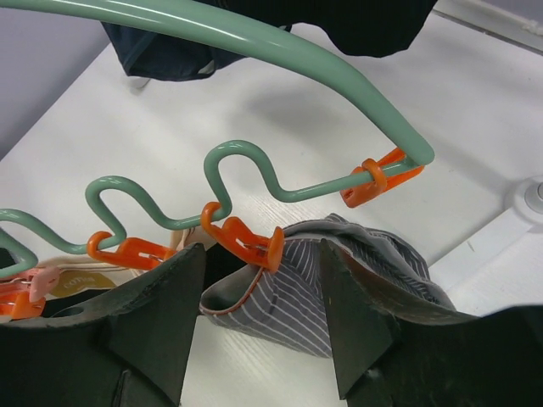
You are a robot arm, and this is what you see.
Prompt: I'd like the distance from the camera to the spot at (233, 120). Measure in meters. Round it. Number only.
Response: 0.52

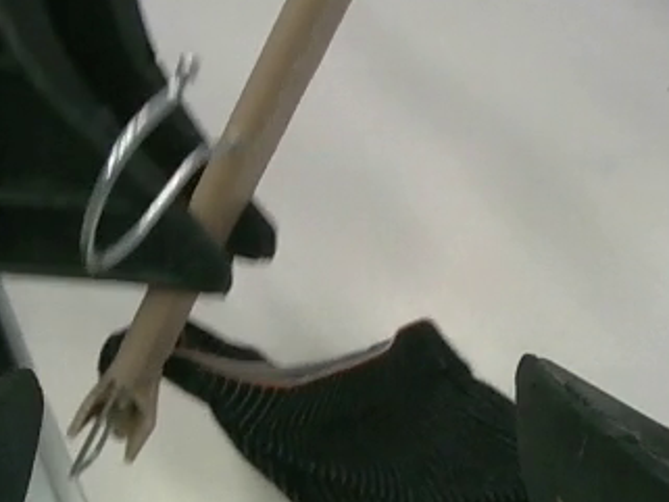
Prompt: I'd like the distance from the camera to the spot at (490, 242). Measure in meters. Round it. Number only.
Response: 0.56

